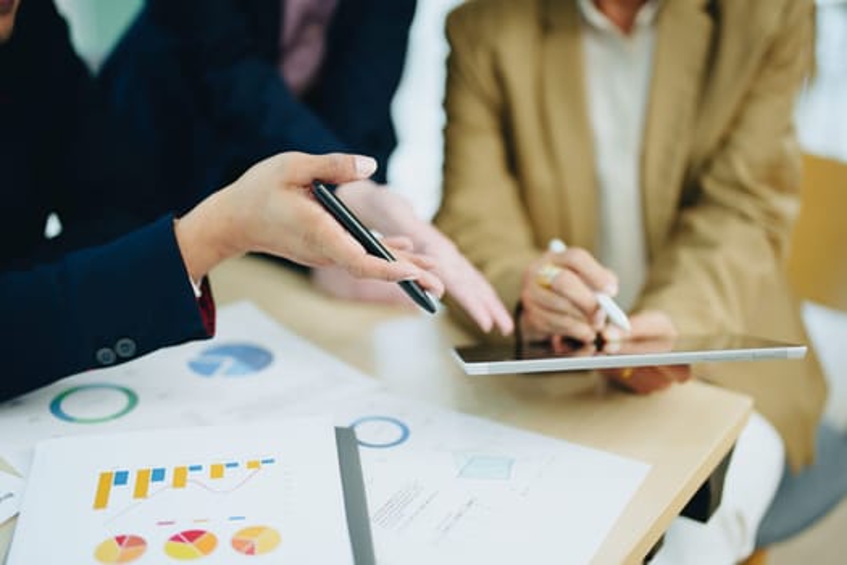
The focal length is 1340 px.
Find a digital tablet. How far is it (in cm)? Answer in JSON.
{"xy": [621, 352], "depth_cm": 104.0}
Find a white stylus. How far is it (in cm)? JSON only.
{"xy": [600, 296], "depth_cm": 114.1}
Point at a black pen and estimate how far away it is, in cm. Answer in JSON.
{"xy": [368, 241], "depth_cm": 99.1}
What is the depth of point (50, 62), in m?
1.22
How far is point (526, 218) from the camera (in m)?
1.46
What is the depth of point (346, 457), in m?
0.98
